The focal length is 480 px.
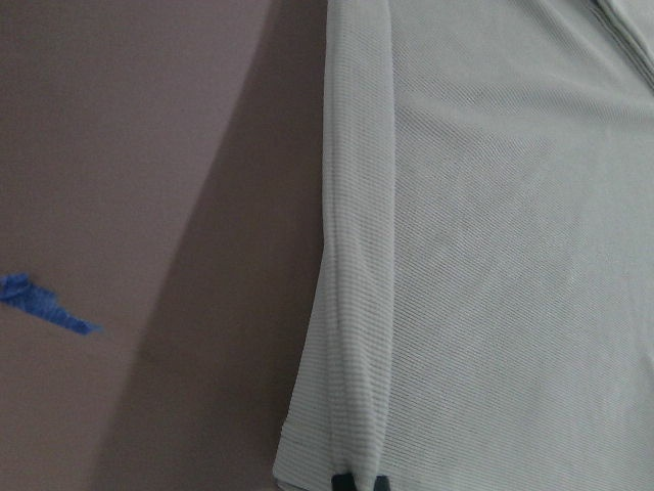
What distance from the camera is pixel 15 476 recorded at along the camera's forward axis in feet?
0.55

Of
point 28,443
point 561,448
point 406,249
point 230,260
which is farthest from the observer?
point 561,448

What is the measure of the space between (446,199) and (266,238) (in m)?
0.12

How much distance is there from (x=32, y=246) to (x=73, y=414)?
0.07 m

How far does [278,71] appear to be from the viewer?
23.2 cm

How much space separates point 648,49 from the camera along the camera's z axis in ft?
1.32

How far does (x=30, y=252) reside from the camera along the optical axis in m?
0.17

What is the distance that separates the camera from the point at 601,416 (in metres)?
0.35

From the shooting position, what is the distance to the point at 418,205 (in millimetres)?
272

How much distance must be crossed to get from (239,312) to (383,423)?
0.268 feet

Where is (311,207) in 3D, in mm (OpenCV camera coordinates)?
(-8, -20, 237)

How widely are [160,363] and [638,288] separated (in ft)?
1.24

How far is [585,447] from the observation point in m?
0.34

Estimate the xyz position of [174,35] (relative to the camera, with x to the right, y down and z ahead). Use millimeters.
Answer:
(-67, -93, 207)

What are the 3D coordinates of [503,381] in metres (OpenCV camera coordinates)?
(0.111, 0.084, 0.301)

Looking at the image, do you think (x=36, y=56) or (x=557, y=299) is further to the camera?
(x=557, y=299)

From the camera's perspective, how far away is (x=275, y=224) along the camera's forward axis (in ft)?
0.74

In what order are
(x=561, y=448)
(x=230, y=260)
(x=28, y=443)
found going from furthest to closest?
(x=561, y=448)
(x=230, y=260)
(x=28, y=443)

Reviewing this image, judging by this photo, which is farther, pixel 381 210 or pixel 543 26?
pixel 543 26

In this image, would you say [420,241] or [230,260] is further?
[420,241]

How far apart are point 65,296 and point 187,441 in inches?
3.04

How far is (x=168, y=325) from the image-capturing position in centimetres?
19.8

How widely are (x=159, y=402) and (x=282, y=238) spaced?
0.09 meters
